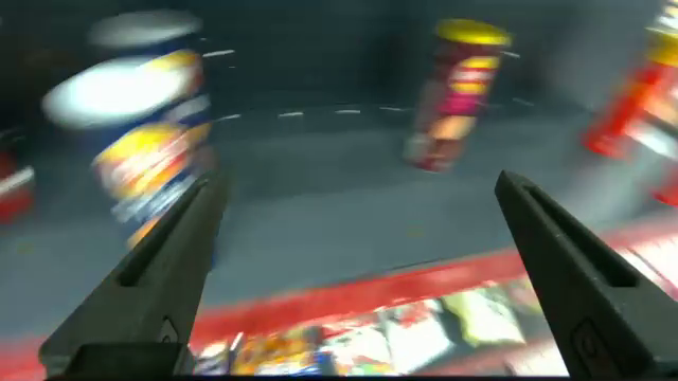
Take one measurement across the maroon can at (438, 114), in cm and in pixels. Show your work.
Actual size ~ 20.8 cm
Edges: (416, 165), (480, 22)
Size in the image = sqrt((480 - 416)**2 + (165 - 22)**2) = 157 px
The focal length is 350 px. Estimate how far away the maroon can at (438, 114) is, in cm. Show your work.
Distance = focal length * actual size / size in the image = 350 * 20.8 / 157 = 46.4 cm
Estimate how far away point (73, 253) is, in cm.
36.7
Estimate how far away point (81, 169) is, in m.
0.459
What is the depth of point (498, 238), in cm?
44.4
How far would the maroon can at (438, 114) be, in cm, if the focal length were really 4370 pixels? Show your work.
Distance = focal length * actual size / size in the image = 4370 * 20.8 / 157 = 579.0 cm
